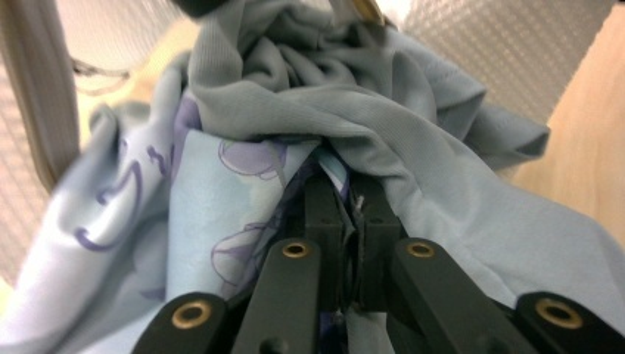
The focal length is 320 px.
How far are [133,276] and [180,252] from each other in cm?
1.7

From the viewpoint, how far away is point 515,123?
6.46 inches

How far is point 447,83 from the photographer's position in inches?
5.86

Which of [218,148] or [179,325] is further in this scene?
[218,148]

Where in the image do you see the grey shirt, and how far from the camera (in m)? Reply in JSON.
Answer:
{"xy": [413, 148], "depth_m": 0.106}

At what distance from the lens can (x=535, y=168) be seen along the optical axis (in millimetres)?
192

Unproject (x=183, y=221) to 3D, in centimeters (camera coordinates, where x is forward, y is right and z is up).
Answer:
(8.4, -3.4, -1.2)

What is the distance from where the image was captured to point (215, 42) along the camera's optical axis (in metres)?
0.093

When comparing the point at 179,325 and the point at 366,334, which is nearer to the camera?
the point at 179,325

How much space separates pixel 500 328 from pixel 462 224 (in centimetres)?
5.2

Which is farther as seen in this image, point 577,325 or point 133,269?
point 133,269

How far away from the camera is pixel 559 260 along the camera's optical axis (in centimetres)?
9.2

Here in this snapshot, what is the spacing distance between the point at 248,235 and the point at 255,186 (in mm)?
13

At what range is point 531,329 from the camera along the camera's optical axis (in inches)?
2.09

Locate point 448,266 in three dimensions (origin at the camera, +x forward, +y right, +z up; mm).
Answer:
(65, 28, -18)

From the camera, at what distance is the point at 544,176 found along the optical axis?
188mm

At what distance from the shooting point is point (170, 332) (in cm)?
5.2

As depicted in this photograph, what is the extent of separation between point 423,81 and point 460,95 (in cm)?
2.2
